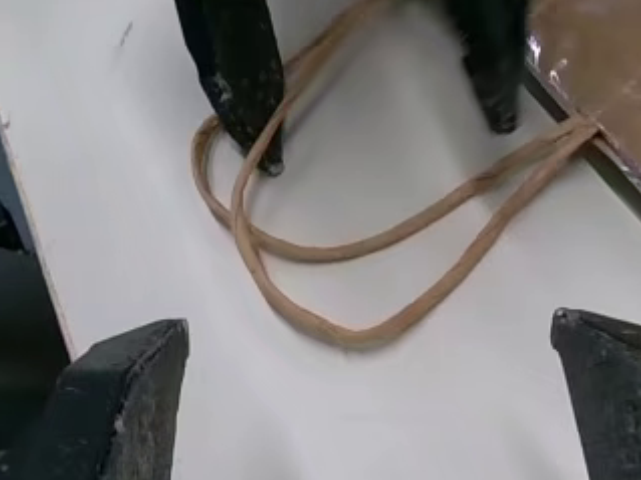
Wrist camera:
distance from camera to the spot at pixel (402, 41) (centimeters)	23.1
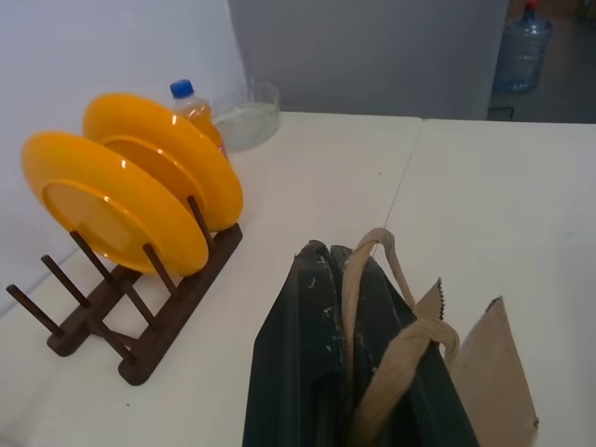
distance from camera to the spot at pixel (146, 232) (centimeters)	31.2
